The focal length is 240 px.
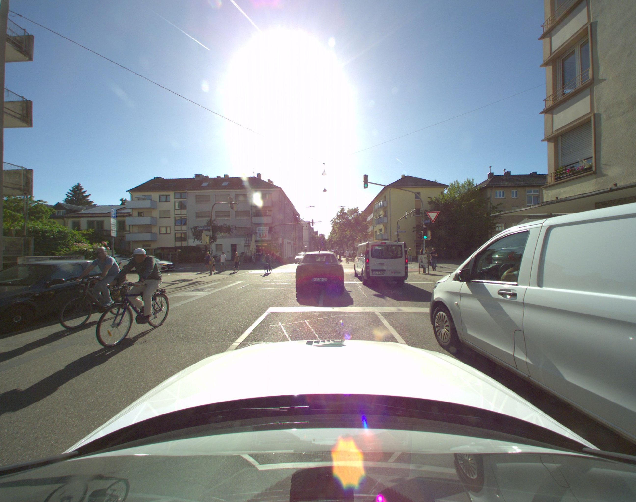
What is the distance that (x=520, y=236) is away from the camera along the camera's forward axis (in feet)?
8.32

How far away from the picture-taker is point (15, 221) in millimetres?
9270

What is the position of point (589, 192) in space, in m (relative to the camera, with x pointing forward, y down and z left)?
(6.33, -1.49, -7.09)

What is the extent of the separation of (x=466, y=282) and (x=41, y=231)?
1612cm

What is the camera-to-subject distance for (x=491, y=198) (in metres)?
39.9

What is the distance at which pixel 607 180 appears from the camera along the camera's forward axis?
6875 mm

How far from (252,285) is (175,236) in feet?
124

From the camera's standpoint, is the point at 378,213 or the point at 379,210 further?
the point at 379,210

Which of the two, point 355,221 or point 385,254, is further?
point 355,221

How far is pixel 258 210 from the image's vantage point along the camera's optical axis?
1607 inches

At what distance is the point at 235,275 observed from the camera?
1677cm

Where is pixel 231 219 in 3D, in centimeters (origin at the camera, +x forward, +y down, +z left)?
(4065, -504, 1554)

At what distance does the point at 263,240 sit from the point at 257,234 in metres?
1.74

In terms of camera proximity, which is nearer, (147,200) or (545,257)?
(545,257)

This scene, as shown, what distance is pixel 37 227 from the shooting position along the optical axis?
10573 mm

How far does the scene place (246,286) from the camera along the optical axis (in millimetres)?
10887

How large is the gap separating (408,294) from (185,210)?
42824 mm

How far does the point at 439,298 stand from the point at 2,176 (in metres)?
13.9

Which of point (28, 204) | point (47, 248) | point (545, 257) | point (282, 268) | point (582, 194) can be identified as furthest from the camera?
point (282, 268)

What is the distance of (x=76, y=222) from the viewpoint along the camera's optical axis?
41257 mm

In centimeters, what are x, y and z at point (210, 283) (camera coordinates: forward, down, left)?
(1277, 178, 602)

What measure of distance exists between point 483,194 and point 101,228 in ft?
215

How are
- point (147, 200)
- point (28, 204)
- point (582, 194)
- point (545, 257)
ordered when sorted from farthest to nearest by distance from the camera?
point (147, 200) → point (28, 204) → point (582, 194) → point (545, 257)
